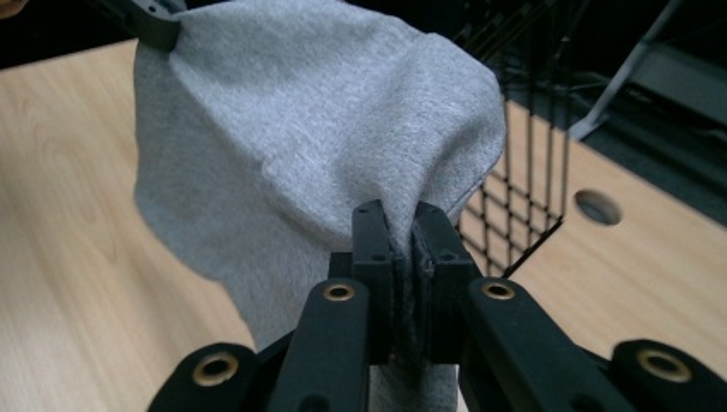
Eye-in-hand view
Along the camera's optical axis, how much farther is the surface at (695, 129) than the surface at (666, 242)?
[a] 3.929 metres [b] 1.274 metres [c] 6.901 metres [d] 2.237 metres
b
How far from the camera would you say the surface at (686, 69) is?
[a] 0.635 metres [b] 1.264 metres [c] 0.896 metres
b
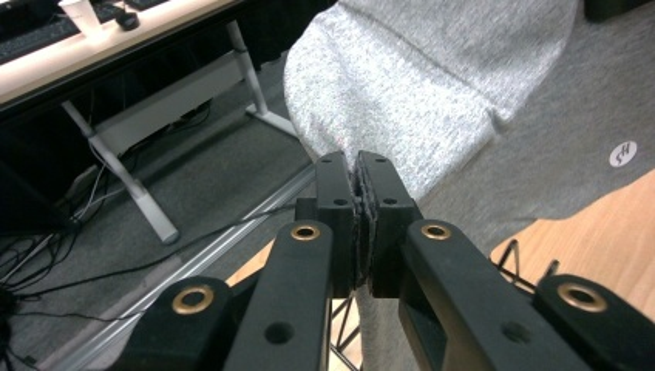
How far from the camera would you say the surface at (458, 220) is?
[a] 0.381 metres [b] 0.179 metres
b
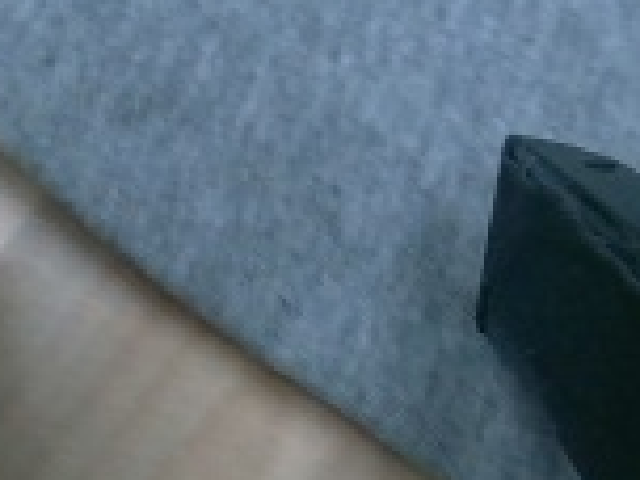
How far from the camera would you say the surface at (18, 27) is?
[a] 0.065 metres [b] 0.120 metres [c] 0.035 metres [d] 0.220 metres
b
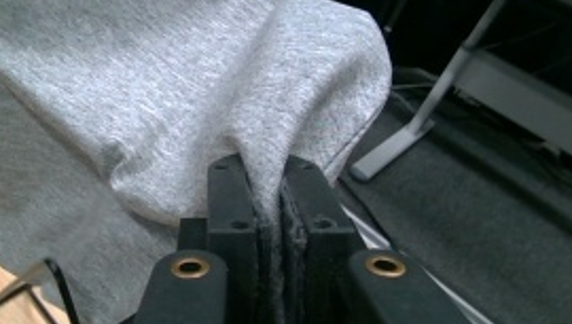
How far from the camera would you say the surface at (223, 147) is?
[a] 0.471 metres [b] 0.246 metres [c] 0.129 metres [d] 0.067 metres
c
